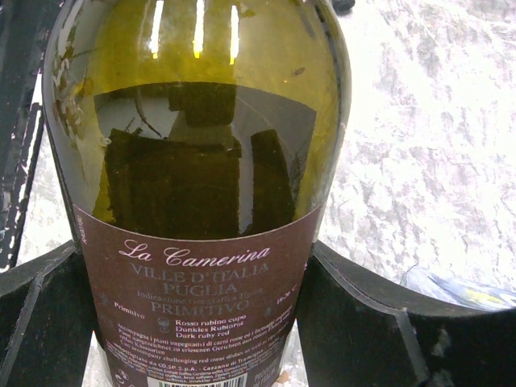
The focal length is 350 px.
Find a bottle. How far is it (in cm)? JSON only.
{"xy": [197, 86], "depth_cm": 6.2}
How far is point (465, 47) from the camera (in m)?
0.283
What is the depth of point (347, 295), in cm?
7.9
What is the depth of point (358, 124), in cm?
27.7
